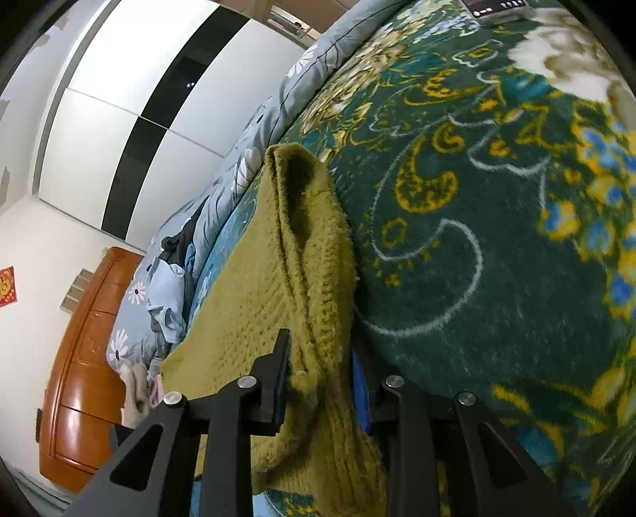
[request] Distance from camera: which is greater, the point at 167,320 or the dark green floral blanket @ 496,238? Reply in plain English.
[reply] Seen from the camera, of the point at 167,320 and the dark green floral blanket @ 496,238 the further one is the point at 167,320.
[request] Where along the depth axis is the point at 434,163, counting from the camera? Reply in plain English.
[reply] From the lens, the point at 434,163 is about 0.118 m away.
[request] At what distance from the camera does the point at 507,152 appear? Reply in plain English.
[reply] From where the picture was taken, the point at 507,152 is about 0.081 m away.
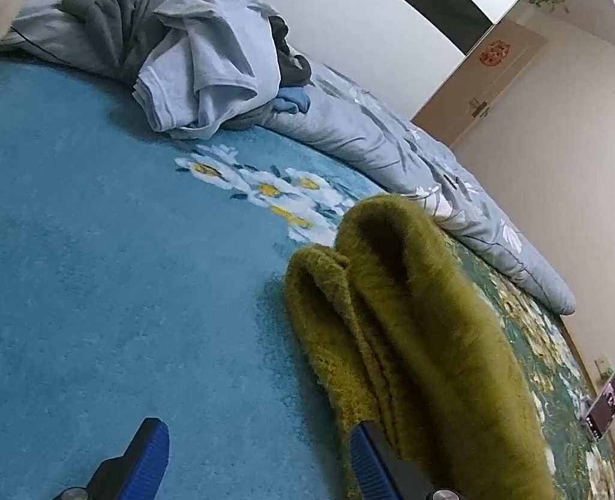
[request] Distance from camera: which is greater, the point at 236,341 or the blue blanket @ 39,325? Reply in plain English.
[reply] Seen from the camera, of the point at 236,341 and the blue blanket @ 39,325 the further one is the point at 236,341.
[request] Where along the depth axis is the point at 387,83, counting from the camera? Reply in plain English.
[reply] From the lens, the point at 387,83 is about 1.802 m away.
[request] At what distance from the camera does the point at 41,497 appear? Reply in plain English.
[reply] From where the picture was taken, the point at 41,497 is about 0.082 m away.
